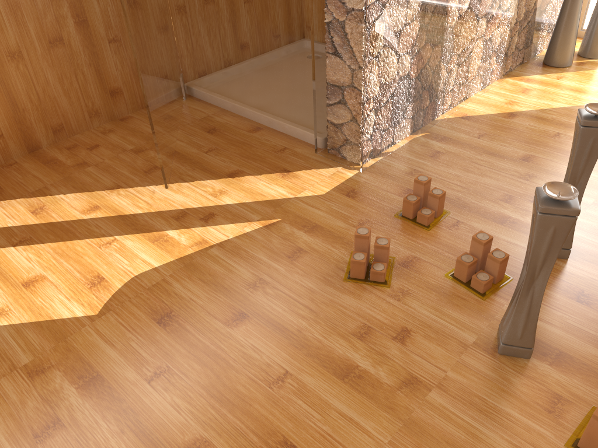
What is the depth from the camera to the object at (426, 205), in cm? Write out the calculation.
Opposite edges: (428, 175), (406, 219)
True span across the line of sight ≈ 16.9 cm
Span in pixels = sqrt((428 - 406)^2 + (219 - 175)^2) = 49 px
Focal length ≈ 520 px
Distance = focal length * true span / span in pixels = 520 * 16.9 / 49 = 179.3 cm
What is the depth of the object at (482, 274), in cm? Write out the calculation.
Opposite edges: (492, 236), (458, 284)
True span across the line of sight ≈ 17.0 cm
Span in pixels = sqrt((492 - 458)^2 + (284 - 236)^2) = 59 px
Distance = focal length * true span / span in pixels = 520 * 17.0 / 59 = 149.8 cm
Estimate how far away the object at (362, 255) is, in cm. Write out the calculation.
Opposite edges: (367, 226), (357, 282)
True span across the line of sight ≈ 17.2 cm
Span in pixels = sqrt((367 - 357)^2 + (282 - 226)^2) = 57 px
Distance = focal length * true span / span in pixels = 520 * 17.2 / 57 = 156.9 cm
